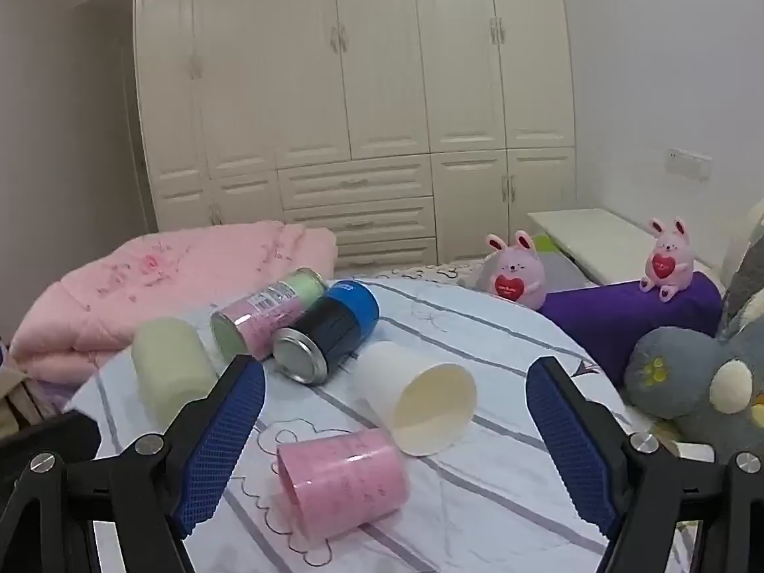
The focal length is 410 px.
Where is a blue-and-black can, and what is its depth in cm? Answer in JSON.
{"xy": [332, 329], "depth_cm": 37.5}
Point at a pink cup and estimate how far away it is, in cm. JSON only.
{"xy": [339, 481], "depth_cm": 20.2}
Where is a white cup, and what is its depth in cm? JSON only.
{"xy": [420, 398], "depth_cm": 26.8}
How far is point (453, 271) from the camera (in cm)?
194.2
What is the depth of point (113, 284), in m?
1.014
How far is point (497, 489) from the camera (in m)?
0.232
